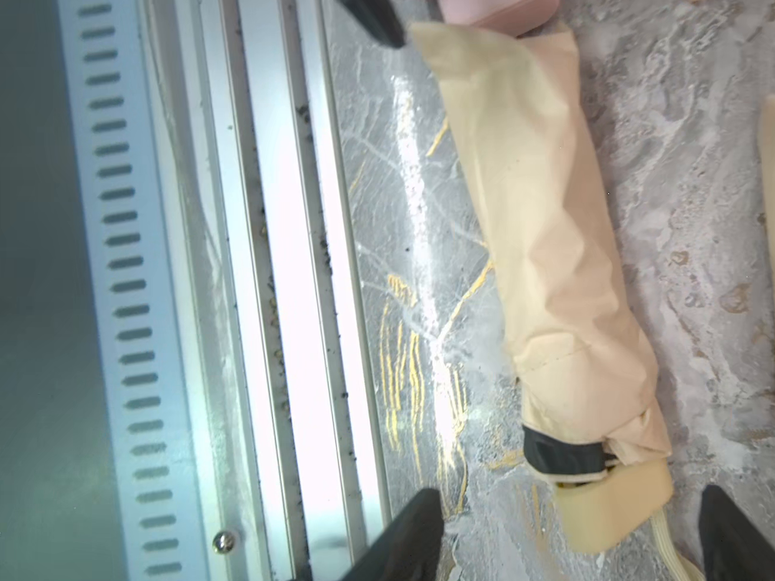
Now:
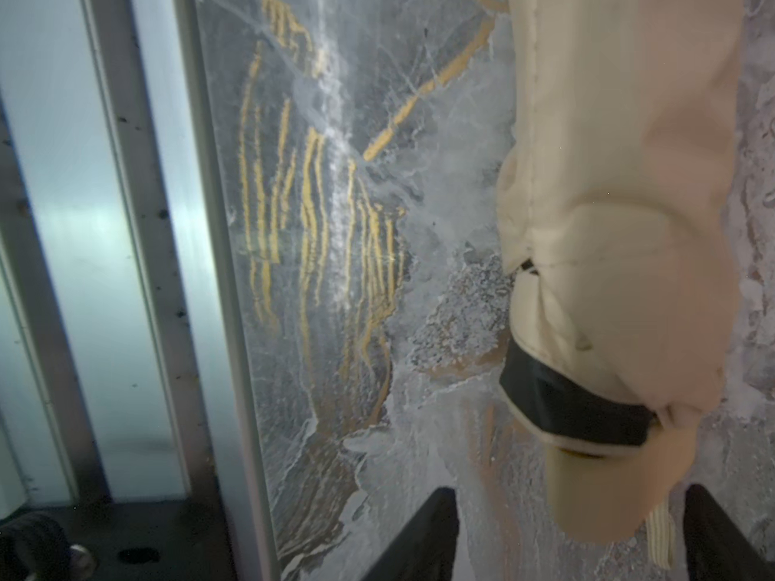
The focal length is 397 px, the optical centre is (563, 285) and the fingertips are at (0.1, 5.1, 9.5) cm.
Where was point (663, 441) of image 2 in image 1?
[627, 474]
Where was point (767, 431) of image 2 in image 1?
[762, 478]
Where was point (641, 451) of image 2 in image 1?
[608, 479]
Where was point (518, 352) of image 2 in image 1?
[526, 430]
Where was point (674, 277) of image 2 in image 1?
[584, 365]
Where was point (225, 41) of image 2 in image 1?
[372, 301]
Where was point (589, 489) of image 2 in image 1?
[578, 509]
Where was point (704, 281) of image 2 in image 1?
[606, 363]
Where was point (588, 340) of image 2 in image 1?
[548, 409]
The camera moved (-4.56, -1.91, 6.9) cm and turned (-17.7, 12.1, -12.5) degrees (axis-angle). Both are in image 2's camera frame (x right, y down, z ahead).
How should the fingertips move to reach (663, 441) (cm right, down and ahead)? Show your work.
Same point in image 1: (627, 474)
Lens distortion: small
Without the rotation = (627, 474) rotated by (17.7, -12.1, 12.5) degrees = (515, 339)
Parallax in x = 515 - 663 = -148 px
Pixels from centre = 515 - 563 = -48 px
Depth = (focal length × move right - pixels from centre × move ahead) / parallax = (397 × (-4.56) - (-48) × 6.9) / (-148) = (-1810.32 - (-331.2)) / (-148) = -1479.12 / (-148) = 10.0 cm
Right of the camera ≈ 2.5 cm
Down from the camera ≈ 3.7 cm
Offset = (right, down, depth) - fingertips = (2.5, 3.7, 10.0) - (0.1, 5.1, 9.5) = (2.4, -1.4, 0.5) cm
Between the fingers? maybe
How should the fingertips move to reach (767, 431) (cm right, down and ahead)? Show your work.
Same point in image 1: (762, 478)
Lens distortion: small
Without the rotation = (762, 478) rotated by (17.7, -12.1, 12.5) degrees = (626, 359)
Parallax in x = 626 - 767 = -141 px
Pixels from centre = 626 - 563 = 63 px
Depth = (focal length × move right - pixels from centre × move ahead) / parallax = (397 × (-4.56) - 63 × 6.9) / (-141) = (-1810.32 - 434.7) / (-141) = -2245.02 / (-141) = 15.9 cm
Right of the camera ≈ 8.1 cm
Down from the camera ≈ 5.5 cm
Offset = (right, down, depth) - fingertips = (8.1, 5.5, 15.9) - (0.1, 5.1, 9.5) = (8.0, 0.4, 6.4) cm
Between the fingers? no
